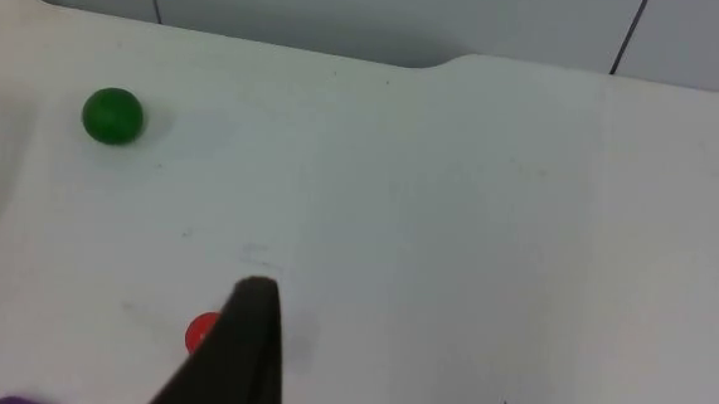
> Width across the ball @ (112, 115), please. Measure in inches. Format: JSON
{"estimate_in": 2}
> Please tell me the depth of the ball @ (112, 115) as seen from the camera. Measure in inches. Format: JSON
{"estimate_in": 23}
